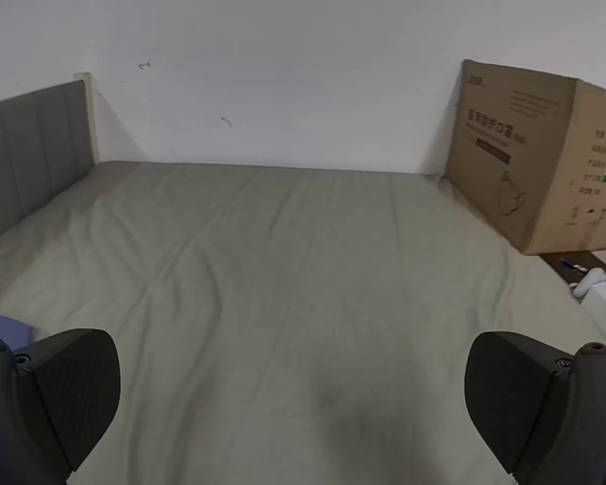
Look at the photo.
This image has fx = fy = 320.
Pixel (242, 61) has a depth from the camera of ninety-nine centimetres.
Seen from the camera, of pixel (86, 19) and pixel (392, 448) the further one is pixel (86, 19).
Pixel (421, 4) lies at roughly eighty-eight centimetres from the camera.
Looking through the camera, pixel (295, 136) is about one hundred sixteen centimetres away.
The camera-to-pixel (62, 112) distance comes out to eighty-three centimetres.
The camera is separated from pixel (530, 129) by seventy-one centimetres.
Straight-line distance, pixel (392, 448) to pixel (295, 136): one hundred six centimetres.
